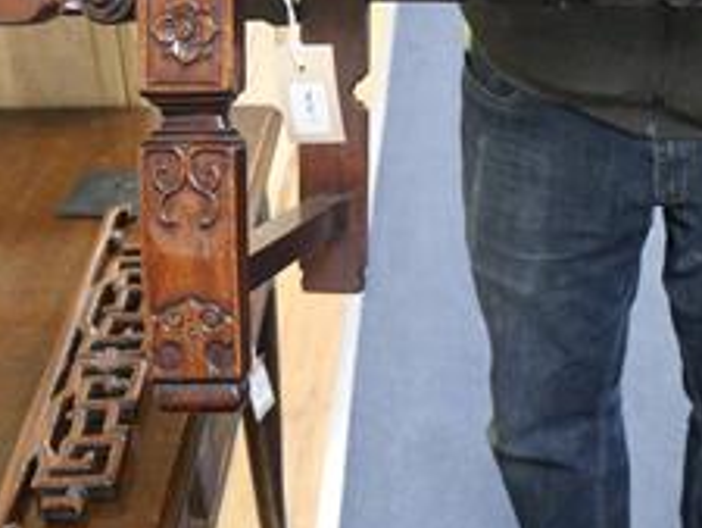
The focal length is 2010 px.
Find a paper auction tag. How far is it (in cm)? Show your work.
Location: (313, 95)
Edge pixels: (307, 45), (319, 142)
Apparent size = sqrt((319 - 307)^2 + (142 - 45)^2) = 98 px
Physical size: about 6.7 cm
Depth = focal length * physical size / apparent size = 2010 * 6.7 / 98 = 137.4 cm
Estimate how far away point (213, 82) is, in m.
1.167
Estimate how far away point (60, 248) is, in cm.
190.2
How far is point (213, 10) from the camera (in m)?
1.164
